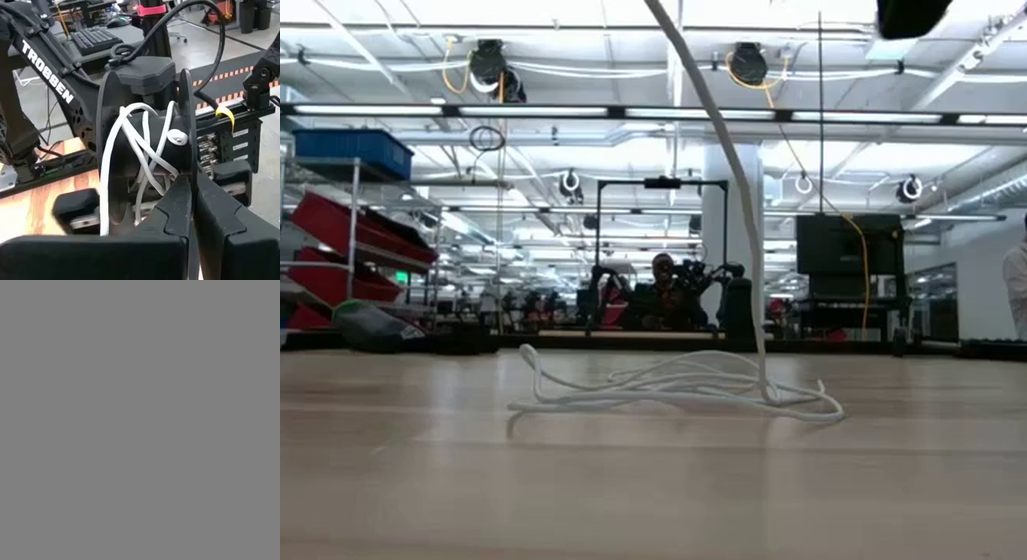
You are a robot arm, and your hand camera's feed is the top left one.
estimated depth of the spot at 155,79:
0.25 m
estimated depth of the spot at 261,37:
3.48 m
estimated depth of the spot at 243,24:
3.76 m
